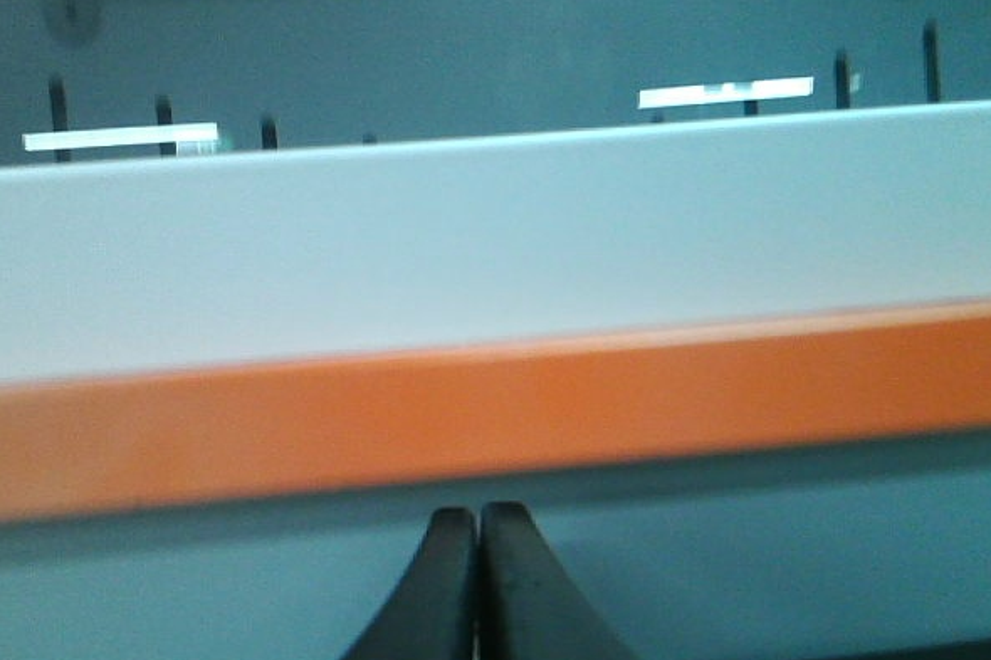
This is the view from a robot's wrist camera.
is there an orange bar here
True or false? true
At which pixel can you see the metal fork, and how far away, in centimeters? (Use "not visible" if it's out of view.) not visible
